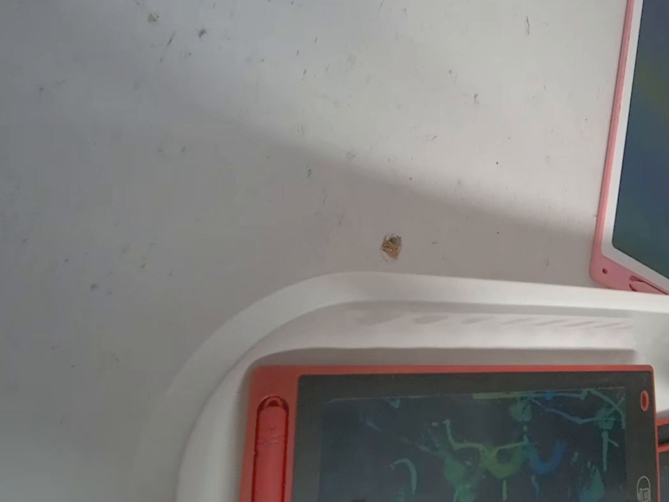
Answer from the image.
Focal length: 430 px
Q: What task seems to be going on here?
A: It may be sorting or packing drawing tablets into a white tray, though no action is clearly visible.
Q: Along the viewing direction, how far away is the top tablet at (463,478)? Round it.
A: 0.18 m.
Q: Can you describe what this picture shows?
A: A red-framed drawing tablet with colourful scribbles on its dark screen sits in a white tray on a scuffed pale surface, with a pink-framed tablet partly visible at the upper right and a bit of another red item at the right edge.
